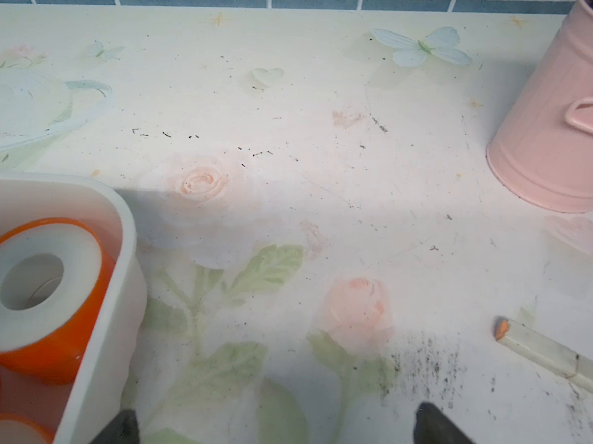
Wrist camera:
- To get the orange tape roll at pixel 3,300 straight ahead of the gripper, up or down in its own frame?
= down
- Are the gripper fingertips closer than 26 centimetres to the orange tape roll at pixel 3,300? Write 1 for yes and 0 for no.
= 1
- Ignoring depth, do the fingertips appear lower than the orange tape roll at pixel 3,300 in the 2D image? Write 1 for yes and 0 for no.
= 1
